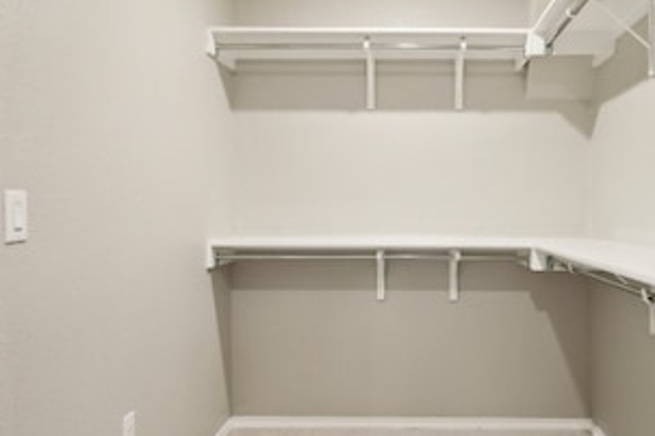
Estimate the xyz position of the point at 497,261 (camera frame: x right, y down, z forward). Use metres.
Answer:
(0.89, 0.22, 2.75)

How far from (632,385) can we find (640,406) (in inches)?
4.2

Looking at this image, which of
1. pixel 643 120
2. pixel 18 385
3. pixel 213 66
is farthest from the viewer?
pixel 213 66

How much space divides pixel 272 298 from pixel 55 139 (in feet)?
5.18

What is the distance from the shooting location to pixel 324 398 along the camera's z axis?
2896 mm

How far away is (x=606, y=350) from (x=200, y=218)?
6.45 feet

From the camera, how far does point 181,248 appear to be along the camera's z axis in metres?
2.35

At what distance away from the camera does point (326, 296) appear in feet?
9.50

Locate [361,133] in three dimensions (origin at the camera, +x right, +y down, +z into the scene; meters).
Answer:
(0.19, -0.43, 2.86)

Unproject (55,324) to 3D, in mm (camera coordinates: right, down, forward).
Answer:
(-685, 275, 1551)

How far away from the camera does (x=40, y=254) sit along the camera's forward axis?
1.49 m

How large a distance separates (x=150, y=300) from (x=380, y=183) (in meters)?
1.27

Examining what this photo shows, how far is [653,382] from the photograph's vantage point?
1.96 metres

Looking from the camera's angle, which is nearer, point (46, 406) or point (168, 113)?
point (46, 406)

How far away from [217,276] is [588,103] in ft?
6.68

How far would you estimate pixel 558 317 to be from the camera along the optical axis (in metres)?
2.72

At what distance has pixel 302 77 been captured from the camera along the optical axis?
2.89m

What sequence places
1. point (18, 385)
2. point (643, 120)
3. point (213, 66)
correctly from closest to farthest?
point (18, 385) → point (643, 120) → point (213, 66)

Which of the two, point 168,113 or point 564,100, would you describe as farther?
point 564,100

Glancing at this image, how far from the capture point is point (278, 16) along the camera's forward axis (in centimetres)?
293

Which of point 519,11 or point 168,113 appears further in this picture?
point 519,11

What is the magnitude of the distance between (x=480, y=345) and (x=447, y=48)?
1.49 metres

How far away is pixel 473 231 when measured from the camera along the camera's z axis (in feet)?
9.14
